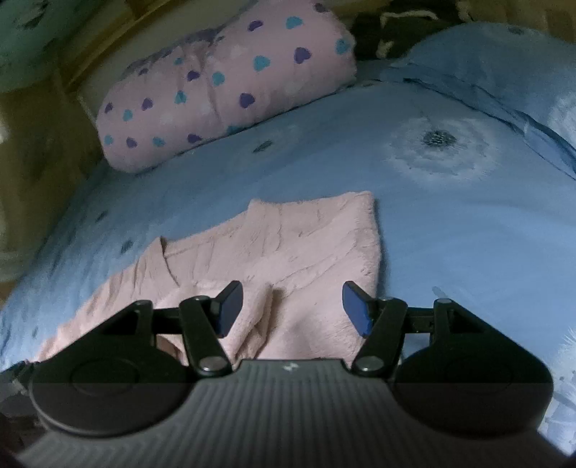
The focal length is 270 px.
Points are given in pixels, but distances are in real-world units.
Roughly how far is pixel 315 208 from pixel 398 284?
139 mm

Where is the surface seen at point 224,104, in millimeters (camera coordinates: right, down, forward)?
(-180, -310, 642)

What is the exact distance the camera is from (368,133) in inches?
16.61

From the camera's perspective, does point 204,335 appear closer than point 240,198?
Yes

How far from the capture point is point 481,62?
36.0 cm

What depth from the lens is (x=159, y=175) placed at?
739mm

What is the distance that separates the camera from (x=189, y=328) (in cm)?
7.3

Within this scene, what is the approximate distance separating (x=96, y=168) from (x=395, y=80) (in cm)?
152.7

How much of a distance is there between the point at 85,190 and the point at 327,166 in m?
1.336

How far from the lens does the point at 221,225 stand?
373 mm

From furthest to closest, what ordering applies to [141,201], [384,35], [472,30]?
[384,35], [141,201], [472,30]

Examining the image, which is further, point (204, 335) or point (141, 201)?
point (141, 201)

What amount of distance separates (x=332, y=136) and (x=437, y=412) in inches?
18.65

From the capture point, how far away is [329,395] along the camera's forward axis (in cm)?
4.6

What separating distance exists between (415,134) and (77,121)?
5.447ft

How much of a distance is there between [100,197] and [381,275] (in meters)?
1.157

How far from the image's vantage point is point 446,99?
0.425 metres

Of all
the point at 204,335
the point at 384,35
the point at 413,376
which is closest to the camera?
the point at 413,376

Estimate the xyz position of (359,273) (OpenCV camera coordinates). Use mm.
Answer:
(52, 40, 202)

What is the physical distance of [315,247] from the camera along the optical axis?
0.260 metres

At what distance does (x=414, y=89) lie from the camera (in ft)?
1.695

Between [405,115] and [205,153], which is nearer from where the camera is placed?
[405,115]

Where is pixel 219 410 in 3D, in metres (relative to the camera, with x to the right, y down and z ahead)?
(-0.014, 0.036, 0.041)
